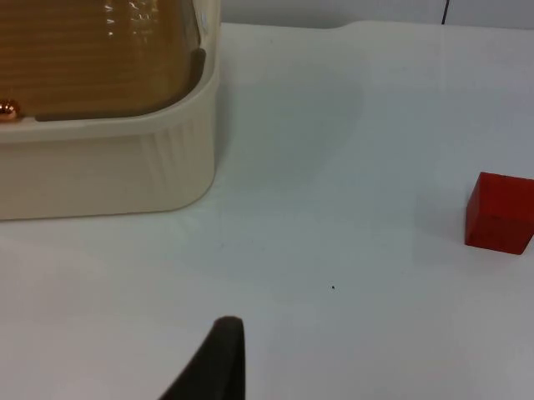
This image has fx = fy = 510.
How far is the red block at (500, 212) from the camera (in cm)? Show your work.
Physical size ≈ 6.7 cm
Opposite edges: (495, 250), (506, 176)
Apparent size = √((506 − 495)² + (250 − 176)²) = 75 px
Distance from the camera = focal length × physical size / apparent size = 510 × 6.7 / 75 = 45.6 cm
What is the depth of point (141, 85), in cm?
39.4
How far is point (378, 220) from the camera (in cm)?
48.9
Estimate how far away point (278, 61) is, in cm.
67.2
